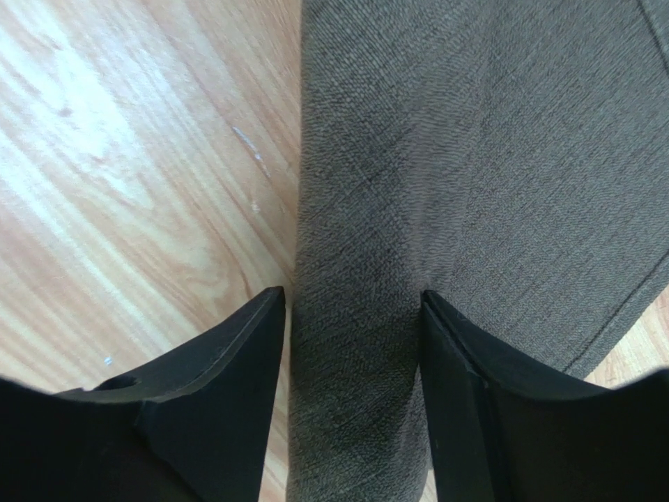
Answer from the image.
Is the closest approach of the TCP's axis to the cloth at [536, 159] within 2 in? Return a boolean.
false
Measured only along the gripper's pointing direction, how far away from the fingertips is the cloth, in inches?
approximately 1.9 in
